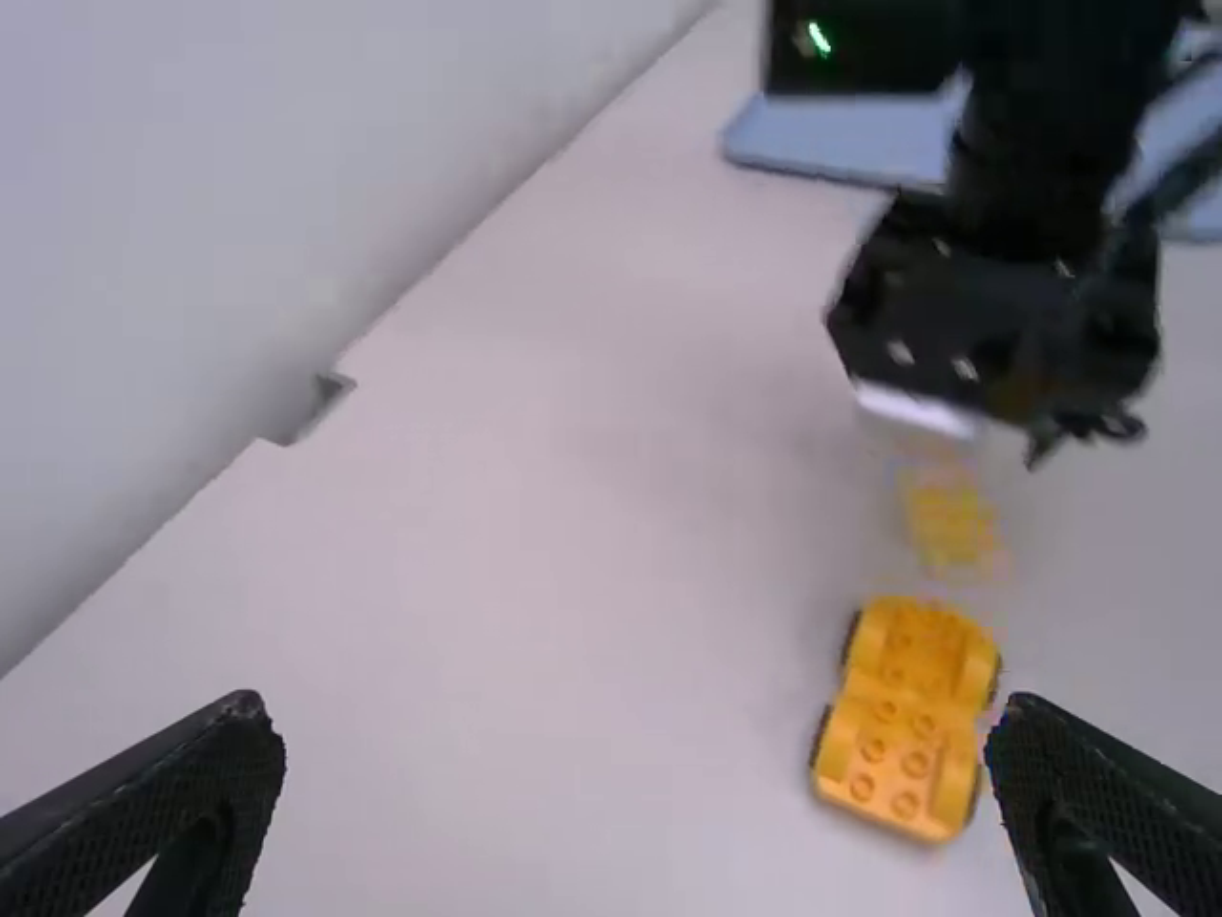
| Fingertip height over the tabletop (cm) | 23.1 |
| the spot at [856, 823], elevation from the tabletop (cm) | 0.0 |
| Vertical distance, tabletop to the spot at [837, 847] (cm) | 0.0 |
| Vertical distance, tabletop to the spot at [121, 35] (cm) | 21.0 |
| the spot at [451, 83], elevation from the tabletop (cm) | 9.6 |
